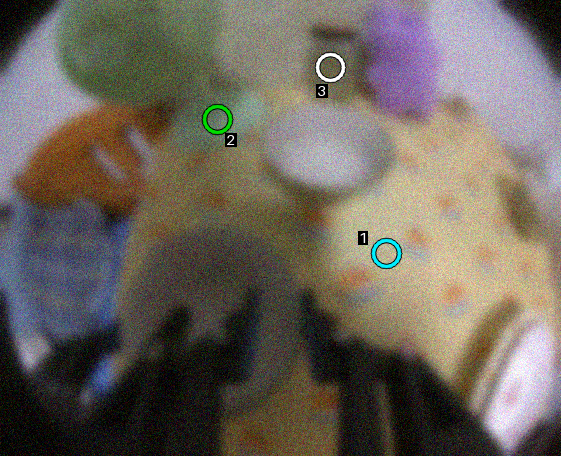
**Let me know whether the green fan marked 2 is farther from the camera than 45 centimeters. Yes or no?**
no

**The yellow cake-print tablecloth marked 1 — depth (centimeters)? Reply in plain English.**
Looks like 19.8 centimeters.

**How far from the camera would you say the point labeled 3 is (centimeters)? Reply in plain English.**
Estimated at 23.7 centimeters.

